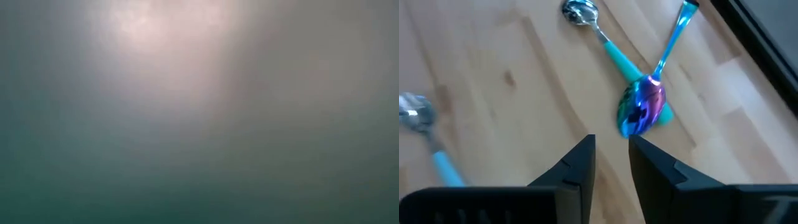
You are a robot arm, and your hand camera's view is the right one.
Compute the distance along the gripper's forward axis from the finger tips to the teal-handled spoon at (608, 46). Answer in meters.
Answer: 0.148
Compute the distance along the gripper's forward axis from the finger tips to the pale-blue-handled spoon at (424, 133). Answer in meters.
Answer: 0.079
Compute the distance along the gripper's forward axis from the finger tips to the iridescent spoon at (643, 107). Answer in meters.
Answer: 0.099
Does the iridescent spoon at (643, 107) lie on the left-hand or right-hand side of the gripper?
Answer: right
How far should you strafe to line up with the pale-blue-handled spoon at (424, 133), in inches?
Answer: left 7.0
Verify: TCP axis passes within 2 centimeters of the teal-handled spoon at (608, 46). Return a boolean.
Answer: false
